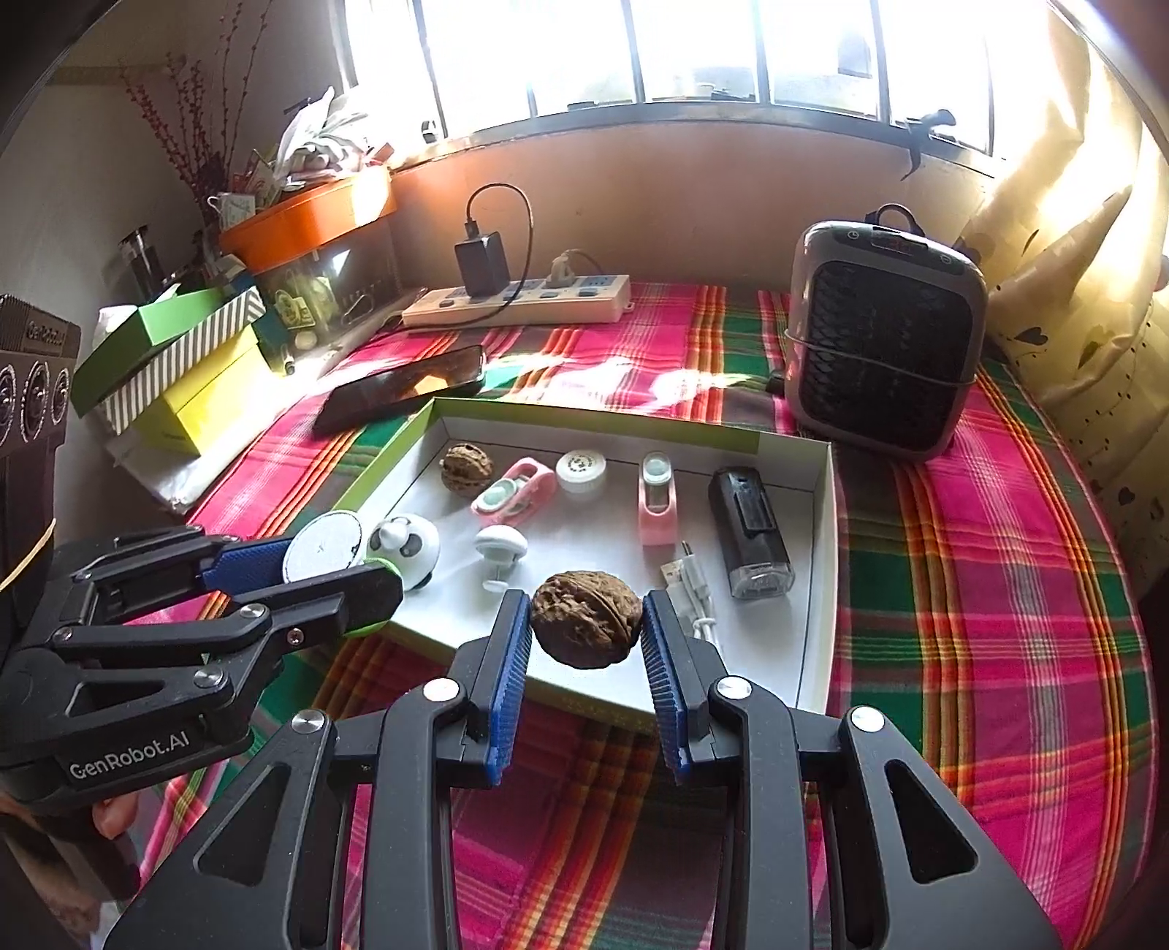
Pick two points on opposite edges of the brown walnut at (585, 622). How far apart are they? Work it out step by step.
Real size ~ 2.6 cm
Edges: (583, 669), (588, 571)
Size in pixels = sqrt((588 - 583)**2 + (669 - 571)**2) = 98 px
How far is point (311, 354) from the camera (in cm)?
50.9
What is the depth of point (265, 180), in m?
0.359
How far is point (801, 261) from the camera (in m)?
0.201
